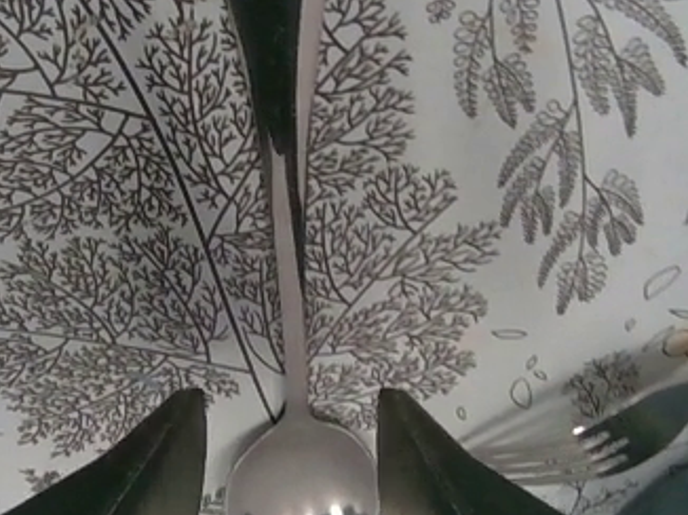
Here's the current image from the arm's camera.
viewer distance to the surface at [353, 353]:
0.170 meters
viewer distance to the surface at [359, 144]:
0.138 meters
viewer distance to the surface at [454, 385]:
0.182 meters
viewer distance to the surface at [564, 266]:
0.164 meters
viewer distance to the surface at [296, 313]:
0.160 meters
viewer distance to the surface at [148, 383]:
0.166 meters
